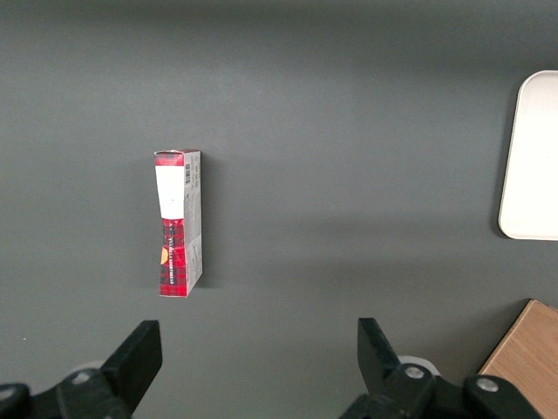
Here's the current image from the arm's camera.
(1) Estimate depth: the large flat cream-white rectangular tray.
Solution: 526 mm
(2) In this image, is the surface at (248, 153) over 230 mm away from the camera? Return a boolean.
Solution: True
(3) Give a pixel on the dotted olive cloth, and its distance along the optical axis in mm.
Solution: Dotted olive cloth not found
